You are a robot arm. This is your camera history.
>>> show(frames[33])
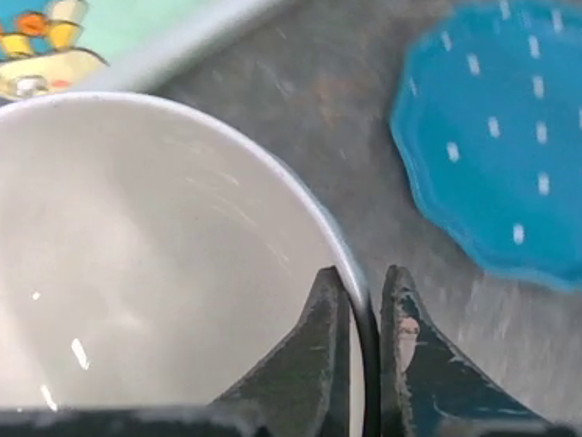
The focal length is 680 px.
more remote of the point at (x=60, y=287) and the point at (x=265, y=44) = point at (x=265, y=44)
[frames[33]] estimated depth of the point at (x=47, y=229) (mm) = 166
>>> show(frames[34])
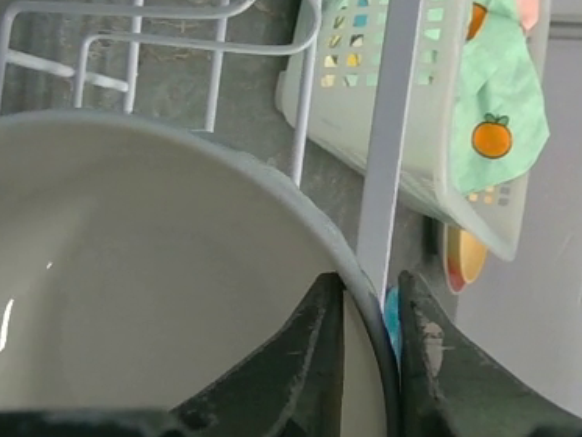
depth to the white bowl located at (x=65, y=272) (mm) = 166
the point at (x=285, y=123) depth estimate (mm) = 379
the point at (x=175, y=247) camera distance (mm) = 160
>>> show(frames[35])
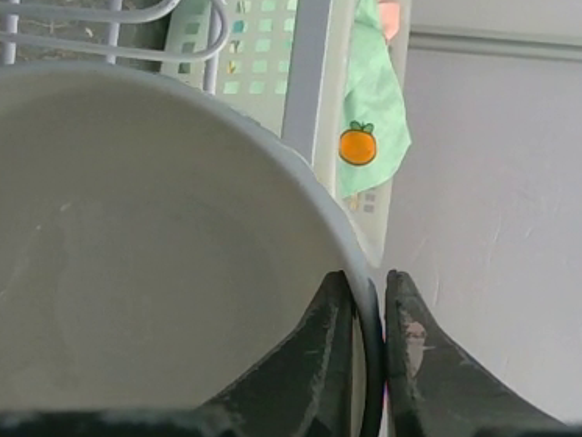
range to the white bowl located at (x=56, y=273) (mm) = 170
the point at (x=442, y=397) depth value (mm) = 79
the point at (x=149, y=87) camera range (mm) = 137
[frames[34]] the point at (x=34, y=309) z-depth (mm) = 167
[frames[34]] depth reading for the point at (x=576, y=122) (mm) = 897
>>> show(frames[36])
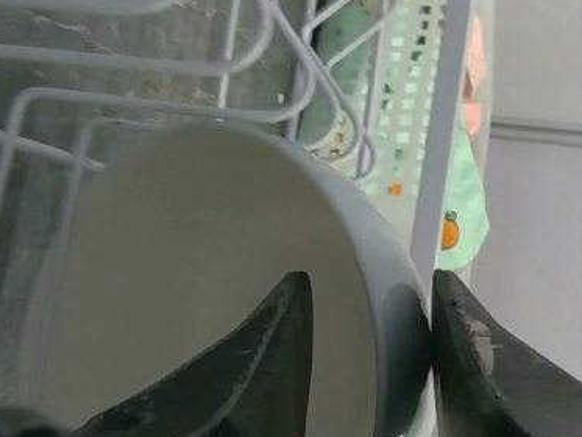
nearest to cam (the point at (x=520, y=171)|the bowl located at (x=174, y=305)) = bowl located at (x=174, y=305)
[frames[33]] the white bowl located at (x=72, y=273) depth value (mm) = 172
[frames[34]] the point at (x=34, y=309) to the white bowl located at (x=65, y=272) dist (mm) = 12
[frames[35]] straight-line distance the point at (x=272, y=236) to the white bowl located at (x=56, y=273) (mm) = 54
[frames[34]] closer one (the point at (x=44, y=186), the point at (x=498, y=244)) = point at (x=44, y=186)
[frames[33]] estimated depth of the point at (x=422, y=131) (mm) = 407
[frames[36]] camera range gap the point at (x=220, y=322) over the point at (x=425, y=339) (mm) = 39
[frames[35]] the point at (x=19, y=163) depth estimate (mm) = 158
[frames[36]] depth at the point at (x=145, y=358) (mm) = 180
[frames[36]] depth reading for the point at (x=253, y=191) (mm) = 158
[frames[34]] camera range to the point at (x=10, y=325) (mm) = 166
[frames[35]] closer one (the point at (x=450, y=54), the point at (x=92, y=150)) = point at (x=92, y=150)
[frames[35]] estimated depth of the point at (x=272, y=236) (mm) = 159
